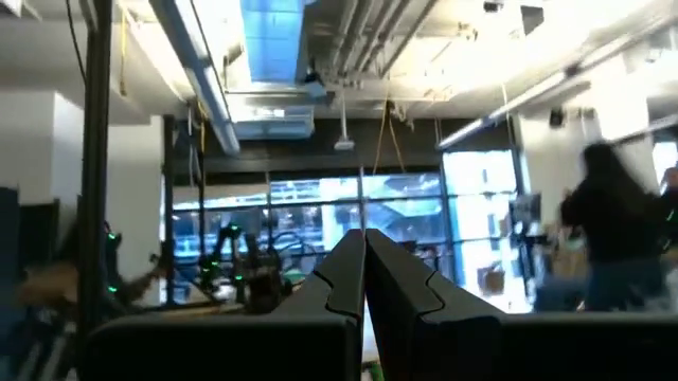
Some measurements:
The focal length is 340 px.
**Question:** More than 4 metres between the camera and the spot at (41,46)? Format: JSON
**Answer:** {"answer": false}

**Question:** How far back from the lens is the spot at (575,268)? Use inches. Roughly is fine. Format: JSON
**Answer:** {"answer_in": 133}

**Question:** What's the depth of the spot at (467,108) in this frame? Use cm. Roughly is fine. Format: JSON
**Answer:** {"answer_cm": 445}

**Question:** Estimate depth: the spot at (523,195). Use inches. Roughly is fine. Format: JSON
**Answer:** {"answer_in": 165}

